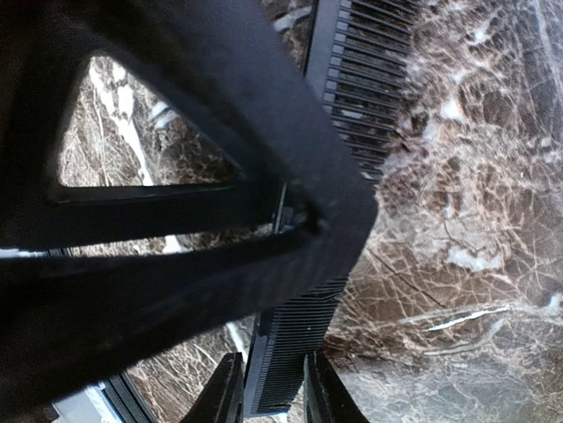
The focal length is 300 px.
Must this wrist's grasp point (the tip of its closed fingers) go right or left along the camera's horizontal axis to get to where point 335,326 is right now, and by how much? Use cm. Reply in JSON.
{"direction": "right", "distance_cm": 1.9}

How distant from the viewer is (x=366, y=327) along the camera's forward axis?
0.08 m

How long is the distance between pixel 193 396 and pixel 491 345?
140 mm

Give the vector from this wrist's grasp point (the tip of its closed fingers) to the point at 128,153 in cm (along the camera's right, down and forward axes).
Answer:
(-5.8, -7.5, 1.7)

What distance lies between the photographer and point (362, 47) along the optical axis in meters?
0.06

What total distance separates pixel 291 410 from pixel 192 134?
0.370 feet

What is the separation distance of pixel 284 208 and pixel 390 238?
0.094 feet

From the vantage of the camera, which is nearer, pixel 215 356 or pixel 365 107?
pixel 365 107

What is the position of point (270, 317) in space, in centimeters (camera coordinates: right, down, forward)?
(-0.1, 3.1, 8.5)

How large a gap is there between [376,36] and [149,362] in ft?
0.58

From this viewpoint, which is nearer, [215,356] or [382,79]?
[382,79]

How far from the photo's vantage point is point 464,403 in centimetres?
7.3

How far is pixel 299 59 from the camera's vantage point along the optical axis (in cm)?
7.2

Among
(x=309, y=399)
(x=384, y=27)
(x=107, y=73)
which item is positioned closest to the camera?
(x=384, y=27)

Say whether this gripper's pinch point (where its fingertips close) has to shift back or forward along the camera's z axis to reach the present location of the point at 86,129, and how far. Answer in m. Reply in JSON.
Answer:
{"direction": "forward", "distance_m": 0.028}

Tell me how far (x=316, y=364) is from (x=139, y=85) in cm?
11.4

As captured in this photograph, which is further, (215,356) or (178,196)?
(215,356)

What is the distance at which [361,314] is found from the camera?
83 millimetres

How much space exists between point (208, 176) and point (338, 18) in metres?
0.06

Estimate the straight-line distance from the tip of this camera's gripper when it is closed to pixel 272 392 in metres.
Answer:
0.01

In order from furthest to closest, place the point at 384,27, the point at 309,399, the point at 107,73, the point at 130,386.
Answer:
the point at 130,386 > the point at 107,73 > the point at 309,399 > the point at 384,27

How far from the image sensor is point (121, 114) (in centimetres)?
10.7

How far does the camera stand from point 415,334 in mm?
76

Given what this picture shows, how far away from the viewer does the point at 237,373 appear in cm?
7.9

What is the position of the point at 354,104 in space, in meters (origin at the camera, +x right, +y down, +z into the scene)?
(0.019, -0.026, 0.068)

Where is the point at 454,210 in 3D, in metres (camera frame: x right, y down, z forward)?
(0.044, -0.001, 0.065)

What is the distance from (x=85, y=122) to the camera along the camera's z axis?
12.1cm
